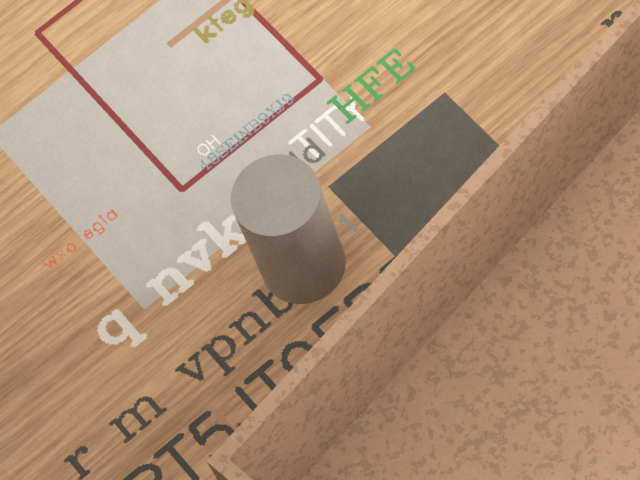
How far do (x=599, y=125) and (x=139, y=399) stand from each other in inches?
8.82

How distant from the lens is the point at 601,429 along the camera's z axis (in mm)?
944

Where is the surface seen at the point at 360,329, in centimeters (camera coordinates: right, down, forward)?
(1.6, 3.5, 91.1)

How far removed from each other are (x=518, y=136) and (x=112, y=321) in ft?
0.657

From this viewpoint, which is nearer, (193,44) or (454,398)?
(454,398)

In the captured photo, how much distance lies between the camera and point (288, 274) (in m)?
0.969

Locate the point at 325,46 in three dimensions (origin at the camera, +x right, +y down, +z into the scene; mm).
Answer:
(2, -86, 1048)

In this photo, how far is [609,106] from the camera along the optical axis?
0.974m

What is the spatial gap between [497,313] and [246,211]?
11.5 centimetres

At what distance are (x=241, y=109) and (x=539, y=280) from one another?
160 mm

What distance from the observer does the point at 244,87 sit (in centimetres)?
104.6

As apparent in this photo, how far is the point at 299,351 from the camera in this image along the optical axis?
986mm

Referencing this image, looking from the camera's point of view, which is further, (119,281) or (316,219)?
(119,281)

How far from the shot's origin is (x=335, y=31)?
3.447 feet

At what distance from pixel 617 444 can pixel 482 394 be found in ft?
0.193

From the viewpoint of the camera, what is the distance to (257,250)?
0.956 metres

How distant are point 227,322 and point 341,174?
8.3 cm

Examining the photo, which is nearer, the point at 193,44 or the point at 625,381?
the point at 625,381

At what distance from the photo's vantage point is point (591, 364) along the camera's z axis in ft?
3.139

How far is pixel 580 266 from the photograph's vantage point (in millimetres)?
976

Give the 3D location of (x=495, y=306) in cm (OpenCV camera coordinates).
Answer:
(7.3, 2.8, 97.5)
